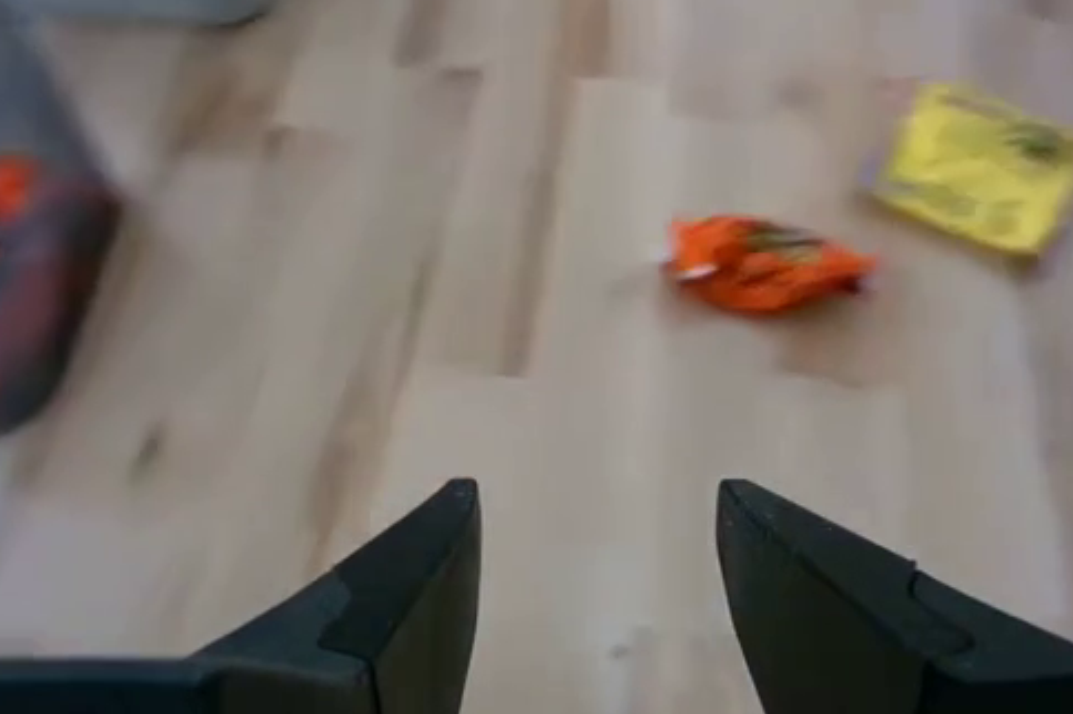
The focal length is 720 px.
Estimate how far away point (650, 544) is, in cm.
23.2
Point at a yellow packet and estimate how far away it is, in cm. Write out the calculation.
Location: (985, 167)
Opposite edges: (898, 138), (1072, 203)
Span in pixels = √((1072 - 898)² + (203 - 138)²) = 186 px
True span ≈ 7.1 cm
Distance = focal length × true span / span in pixels = 720 × 7.1 / 186 = 27.5 cm
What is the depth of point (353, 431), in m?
0.252
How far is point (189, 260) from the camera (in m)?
0.287
